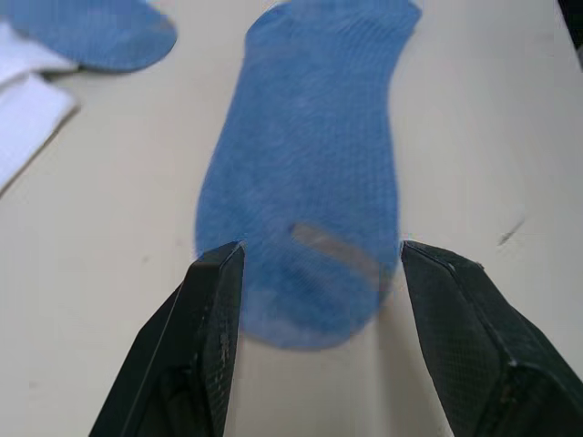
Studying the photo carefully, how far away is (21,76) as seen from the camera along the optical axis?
219 mm

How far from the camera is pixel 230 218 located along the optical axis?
0.14 meters

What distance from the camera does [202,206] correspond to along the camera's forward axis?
0.15 meters

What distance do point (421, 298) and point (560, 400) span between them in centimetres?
3.6

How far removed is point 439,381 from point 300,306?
52mm

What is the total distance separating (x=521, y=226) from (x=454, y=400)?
0.09 meters

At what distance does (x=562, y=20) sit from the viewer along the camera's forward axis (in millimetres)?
206

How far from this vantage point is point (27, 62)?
0.23 meters

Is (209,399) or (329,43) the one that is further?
(329,43)

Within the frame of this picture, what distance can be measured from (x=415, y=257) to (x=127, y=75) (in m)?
0.22

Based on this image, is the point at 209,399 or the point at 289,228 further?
the point at 289,228

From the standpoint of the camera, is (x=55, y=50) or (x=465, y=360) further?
(x=55, y=50)

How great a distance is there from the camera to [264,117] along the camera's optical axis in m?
0.17

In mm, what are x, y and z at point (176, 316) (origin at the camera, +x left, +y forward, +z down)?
(21, 65, 18)

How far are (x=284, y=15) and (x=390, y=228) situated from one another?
0.16m

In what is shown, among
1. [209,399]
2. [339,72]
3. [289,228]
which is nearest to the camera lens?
[209,399]

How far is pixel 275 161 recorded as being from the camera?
0.507 feet

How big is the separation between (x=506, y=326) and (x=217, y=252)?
61 mm

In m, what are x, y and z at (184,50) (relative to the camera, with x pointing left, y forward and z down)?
(0.071, 0.238, -0.110)

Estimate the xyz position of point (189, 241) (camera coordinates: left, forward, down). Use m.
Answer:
(0.041, 0.145, 0.010)

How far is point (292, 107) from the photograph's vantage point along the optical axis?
17.4cm

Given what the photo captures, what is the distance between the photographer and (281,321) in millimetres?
118

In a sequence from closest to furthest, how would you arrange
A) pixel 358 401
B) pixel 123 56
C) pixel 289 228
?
1. pixel 358 401
2. pixel 289 228
3. pixel 123 56
